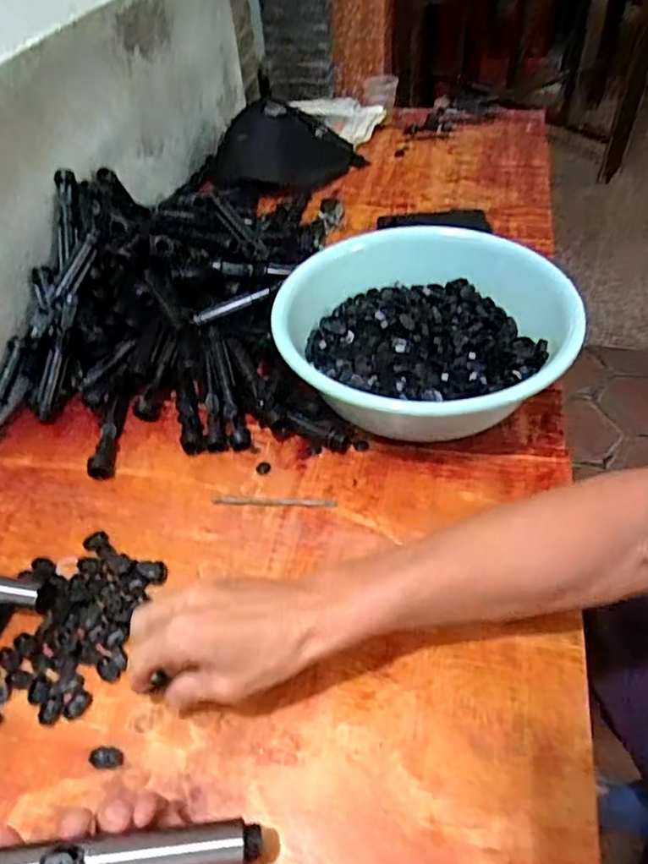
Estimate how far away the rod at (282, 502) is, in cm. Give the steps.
Edge pixels: (212, 501), (337, 504)
True size ≈ 11.8 cm
Size in the image = sqrt((337 - 212)^2 + (504 - 501)^2) = 125 px
Focal length ≈ 590 px
Depth = focal length * true size / size in the image = 590 * 11.8 / 125 = 55.7 cm
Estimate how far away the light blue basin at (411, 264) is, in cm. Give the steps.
Edge pixels: (271, 333), (586, 333)
True size ≈ 33.5 cm
Size in the image = 586 - 271 = 315 px
Depth = focal length * true size / size in the image = 590 * 33.5 / 315 = 62.7 cm
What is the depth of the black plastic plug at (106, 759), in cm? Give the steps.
Edge pixels: (88, 758), (124, 758)
True size ≈ 2.5 cm
Size in the image = 124 - 88 = 36 px
Depth = focal length * true size / size in the image = 590 * 2.5 / 36 = 41.0 cm
